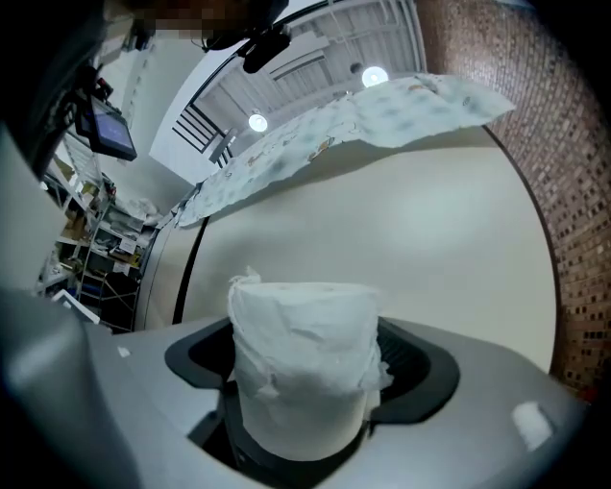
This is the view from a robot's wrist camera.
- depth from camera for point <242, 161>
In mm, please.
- Approximately 545 mm.
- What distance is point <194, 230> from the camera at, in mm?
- Maybe 574 mm.
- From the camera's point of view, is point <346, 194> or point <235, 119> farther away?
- I think point <235, 119>.
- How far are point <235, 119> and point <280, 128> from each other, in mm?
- Around 3502 mm, point to point.
